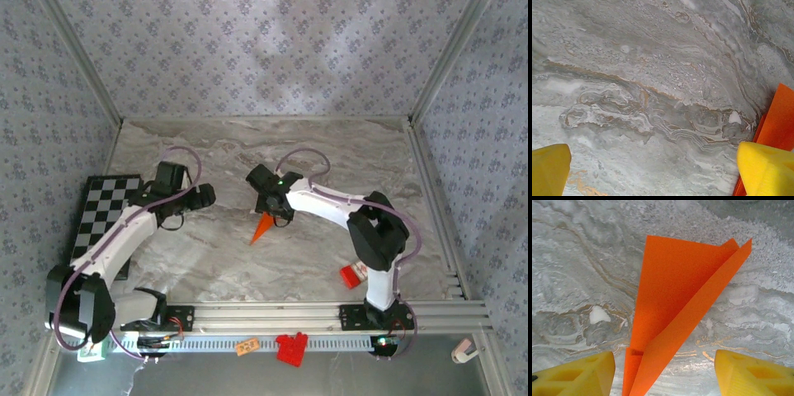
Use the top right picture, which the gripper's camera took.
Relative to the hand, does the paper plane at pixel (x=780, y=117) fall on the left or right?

Right

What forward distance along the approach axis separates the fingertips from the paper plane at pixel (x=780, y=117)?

Approximately 5.9 in

